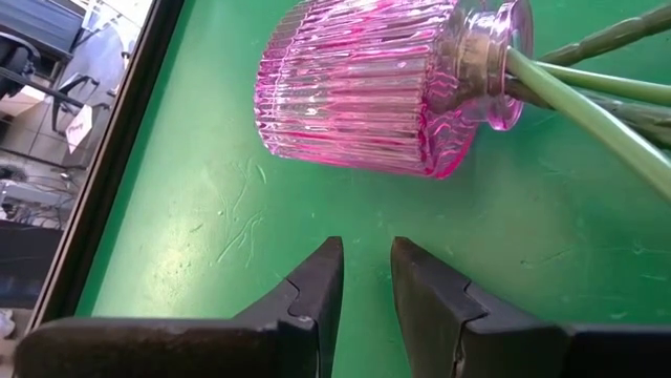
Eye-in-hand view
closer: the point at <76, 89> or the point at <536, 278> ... the point at <536, 278>
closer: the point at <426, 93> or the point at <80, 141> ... the point at <426, 93>
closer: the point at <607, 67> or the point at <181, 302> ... the point at <607, 67>
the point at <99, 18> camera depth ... 140.4 in
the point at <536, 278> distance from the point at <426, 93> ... 2.2 in
